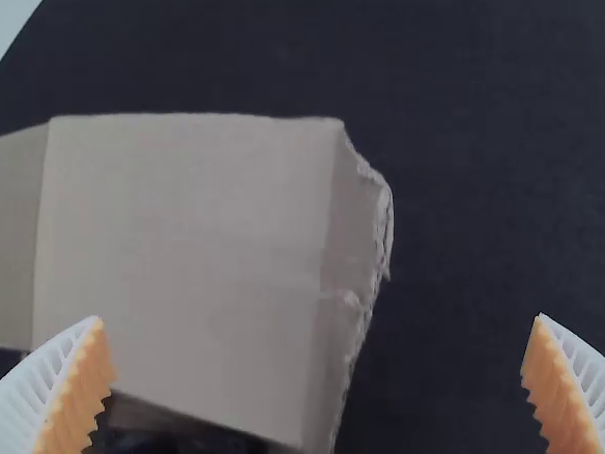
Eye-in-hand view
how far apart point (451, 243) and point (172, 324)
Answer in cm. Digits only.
17.8
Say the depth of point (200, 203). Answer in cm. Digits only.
23.7
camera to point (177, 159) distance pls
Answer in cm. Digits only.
24.2
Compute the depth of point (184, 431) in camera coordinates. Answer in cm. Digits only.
30.3
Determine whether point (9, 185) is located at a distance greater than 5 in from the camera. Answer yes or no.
yes
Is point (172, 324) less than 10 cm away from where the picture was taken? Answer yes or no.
no
